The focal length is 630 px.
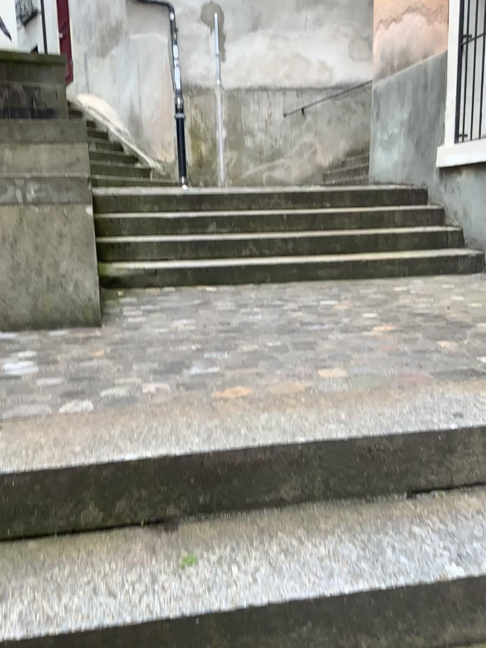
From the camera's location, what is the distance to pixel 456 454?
152 cm

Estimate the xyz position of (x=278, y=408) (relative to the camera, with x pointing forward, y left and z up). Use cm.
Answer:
(171, -10, -23)

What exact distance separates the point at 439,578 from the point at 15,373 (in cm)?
150

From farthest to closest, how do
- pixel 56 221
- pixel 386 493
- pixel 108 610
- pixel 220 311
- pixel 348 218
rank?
1. pixel 348 218
2. pixel 220 311
3. pixel 56 221
4. pixel 386 493
5. pixel 108 610

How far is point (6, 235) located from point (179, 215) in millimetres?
2254

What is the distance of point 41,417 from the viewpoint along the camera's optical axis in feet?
5.54

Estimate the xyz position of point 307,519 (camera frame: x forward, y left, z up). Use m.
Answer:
(1.44, -0.15, -0.45)

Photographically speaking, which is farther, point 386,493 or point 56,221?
point 56,221

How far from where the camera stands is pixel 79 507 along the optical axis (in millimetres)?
1368

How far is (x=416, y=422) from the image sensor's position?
1560 mm

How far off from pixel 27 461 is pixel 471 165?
3942 millimetres

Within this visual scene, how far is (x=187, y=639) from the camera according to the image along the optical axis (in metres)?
1.13

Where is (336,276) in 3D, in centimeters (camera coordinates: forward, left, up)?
(428, -64, 32)

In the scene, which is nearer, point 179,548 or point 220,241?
point 179,548

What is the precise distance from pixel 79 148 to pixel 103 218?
108cm

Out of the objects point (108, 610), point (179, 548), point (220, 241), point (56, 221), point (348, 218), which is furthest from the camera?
point (348, 218)

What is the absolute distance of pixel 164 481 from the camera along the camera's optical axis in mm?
1396

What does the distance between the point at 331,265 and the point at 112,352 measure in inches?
93.9

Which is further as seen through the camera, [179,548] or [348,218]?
[348,218]

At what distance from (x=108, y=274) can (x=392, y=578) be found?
3.27m

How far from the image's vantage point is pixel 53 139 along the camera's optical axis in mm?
3662

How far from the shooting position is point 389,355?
7.45ft

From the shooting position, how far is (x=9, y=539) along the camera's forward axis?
1.37m
